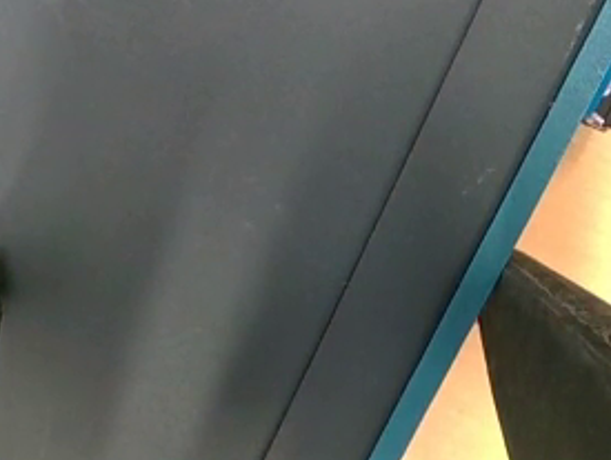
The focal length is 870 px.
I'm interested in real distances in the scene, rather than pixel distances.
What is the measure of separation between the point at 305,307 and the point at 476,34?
50 millimetres

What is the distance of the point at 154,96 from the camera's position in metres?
0.137

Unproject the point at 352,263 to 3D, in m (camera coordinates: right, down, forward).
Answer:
(0.007, 0.005, 0.138)

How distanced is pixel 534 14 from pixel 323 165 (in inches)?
1.50

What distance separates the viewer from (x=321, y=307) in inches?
5.54

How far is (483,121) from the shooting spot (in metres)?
0.127

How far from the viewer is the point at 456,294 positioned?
0.135 meters

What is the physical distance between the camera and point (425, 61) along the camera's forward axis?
0.418ft

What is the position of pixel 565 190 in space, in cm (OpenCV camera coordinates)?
(5.0, -0.8, 17.1)

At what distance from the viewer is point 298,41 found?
130 millimetres

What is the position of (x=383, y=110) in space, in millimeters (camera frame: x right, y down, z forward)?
(12, -18, 131)

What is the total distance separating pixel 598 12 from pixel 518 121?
19mm

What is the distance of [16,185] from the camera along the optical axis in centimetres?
14.6

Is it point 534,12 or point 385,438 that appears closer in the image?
point 534,12

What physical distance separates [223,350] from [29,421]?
41mm

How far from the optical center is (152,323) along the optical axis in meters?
0.147

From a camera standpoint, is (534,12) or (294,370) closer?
(534,12)

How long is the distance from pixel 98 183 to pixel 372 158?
0.150 feet

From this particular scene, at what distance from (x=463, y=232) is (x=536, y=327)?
1.8 cm

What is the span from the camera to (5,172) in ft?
0.478
